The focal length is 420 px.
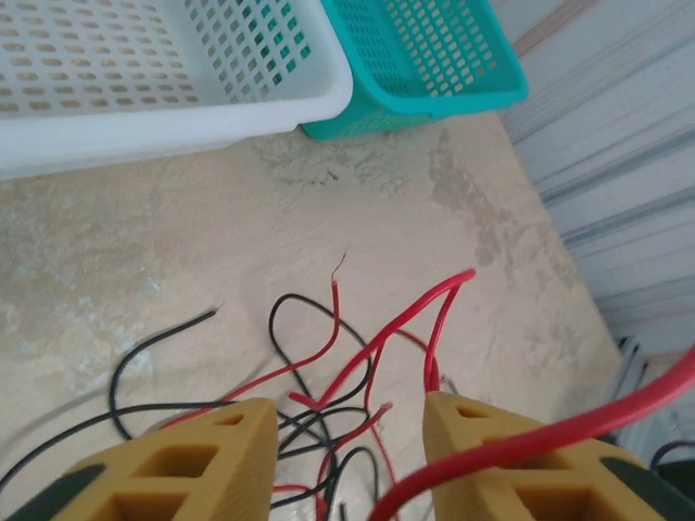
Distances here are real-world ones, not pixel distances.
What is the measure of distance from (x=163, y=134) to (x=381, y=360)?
0.784 feet

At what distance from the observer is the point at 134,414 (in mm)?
227

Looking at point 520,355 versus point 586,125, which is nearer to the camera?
point 520,355

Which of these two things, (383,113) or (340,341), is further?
(340,341)

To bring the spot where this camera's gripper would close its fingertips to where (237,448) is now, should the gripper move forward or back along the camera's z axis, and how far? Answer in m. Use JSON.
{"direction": "back", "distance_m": 0.025}

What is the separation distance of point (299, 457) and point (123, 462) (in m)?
0.232

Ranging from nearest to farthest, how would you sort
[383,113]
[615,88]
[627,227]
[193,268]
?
[193,268]
[383,113]
[615,88]
[627,227]

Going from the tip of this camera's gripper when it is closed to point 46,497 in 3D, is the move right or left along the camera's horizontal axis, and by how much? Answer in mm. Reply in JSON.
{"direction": "left", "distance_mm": 41}

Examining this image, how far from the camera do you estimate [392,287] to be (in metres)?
0.376

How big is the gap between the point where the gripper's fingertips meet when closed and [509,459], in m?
0.044

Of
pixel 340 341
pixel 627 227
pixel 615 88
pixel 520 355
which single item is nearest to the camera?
pixel 340 341

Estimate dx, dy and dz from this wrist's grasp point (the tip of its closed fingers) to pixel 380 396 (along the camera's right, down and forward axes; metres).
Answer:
(0.028, 0.074, 0.236)

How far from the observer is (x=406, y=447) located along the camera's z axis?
0.329 metres

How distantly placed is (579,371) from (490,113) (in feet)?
1.212

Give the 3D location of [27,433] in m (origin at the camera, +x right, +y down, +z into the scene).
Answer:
(-0.150, 0.084, 0.199)

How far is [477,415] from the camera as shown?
7.8 centimetres

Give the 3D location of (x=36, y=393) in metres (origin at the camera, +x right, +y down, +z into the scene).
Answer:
(-0.151, 0.067, 0.206)

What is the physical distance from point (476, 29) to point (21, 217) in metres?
0.446

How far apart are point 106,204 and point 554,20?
0.633m

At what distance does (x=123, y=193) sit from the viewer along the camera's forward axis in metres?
0.261

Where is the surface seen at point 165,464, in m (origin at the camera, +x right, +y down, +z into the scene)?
(-0.030, 0.035, 0.072)

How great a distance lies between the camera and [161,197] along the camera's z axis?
276mm

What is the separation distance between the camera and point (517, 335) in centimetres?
46.8

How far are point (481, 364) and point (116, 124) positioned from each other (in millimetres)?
372

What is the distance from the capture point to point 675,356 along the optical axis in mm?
624

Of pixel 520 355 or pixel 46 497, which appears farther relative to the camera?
pixel 520 355

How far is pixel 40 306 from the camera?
218mm
